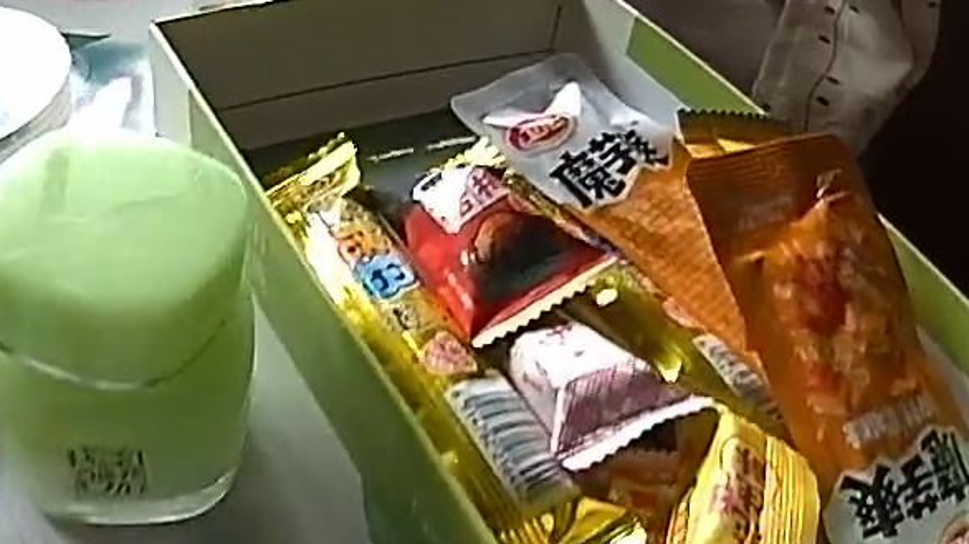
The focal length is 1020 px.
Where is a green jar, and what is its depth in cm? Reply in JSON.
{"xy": [108, 286], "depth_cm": 16.0}
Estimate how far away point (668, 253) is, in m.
0.238
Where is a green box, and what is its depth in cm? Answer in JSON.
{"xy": [281, 70], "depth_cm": 29.0}
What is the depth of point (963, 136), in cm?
76.6
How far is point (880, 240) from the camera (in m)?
0.221
